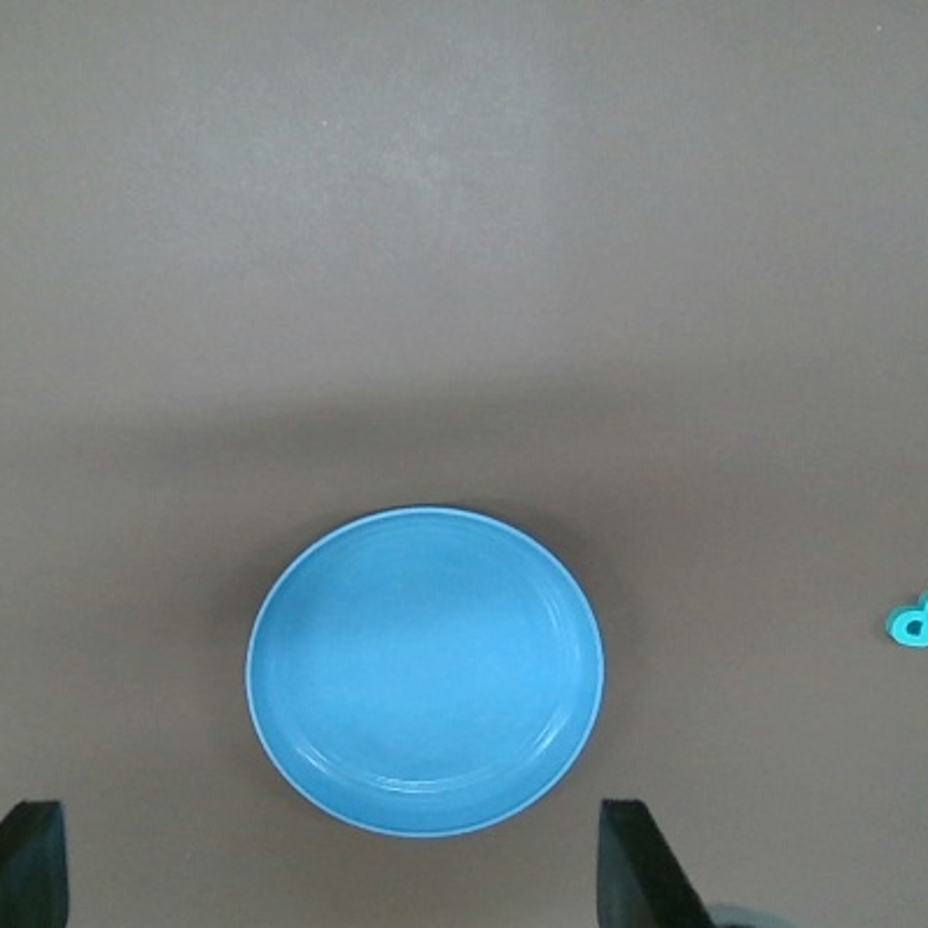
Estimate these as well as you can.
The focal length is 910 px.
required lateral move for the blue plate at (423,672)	right
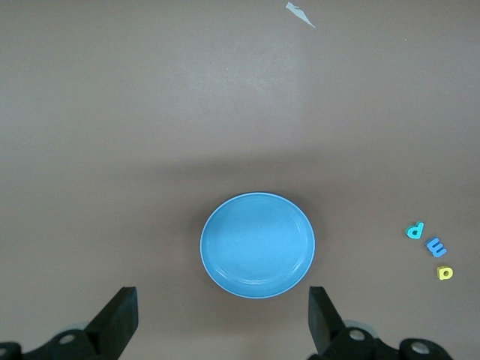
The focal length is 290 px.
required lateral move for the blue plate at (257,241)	right
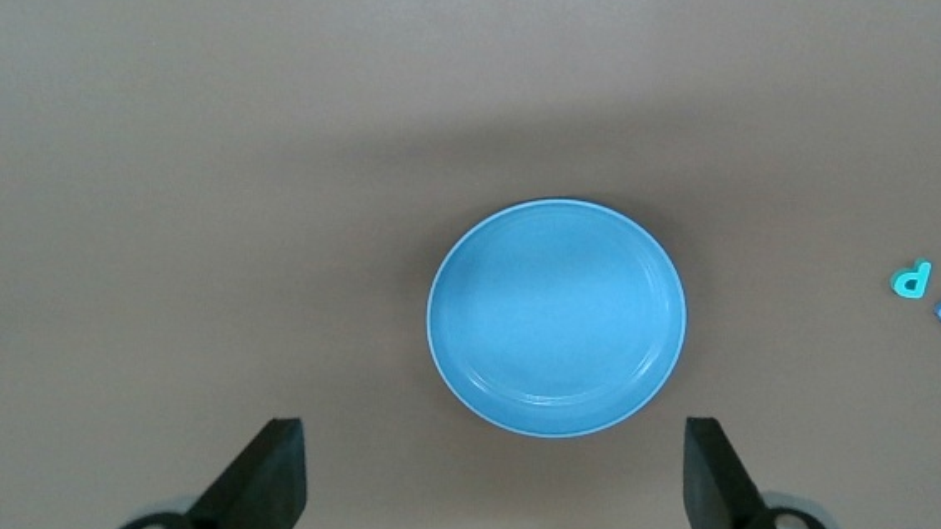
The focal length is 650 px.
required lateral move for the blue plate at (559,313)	right
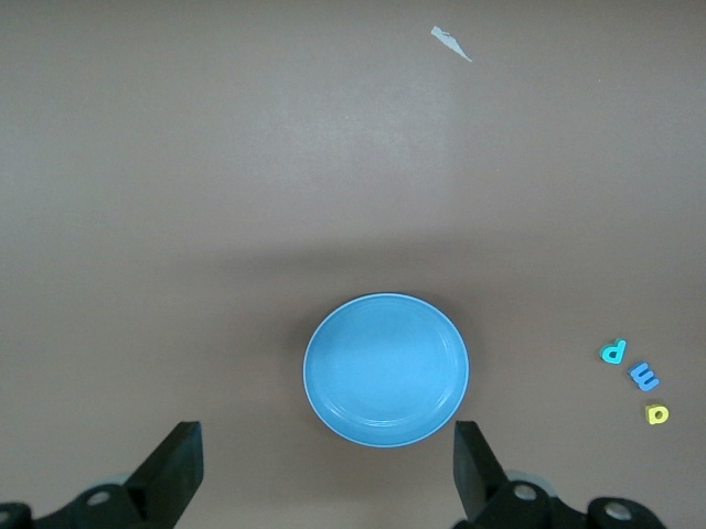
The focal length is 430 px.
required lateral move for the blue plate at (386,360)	right
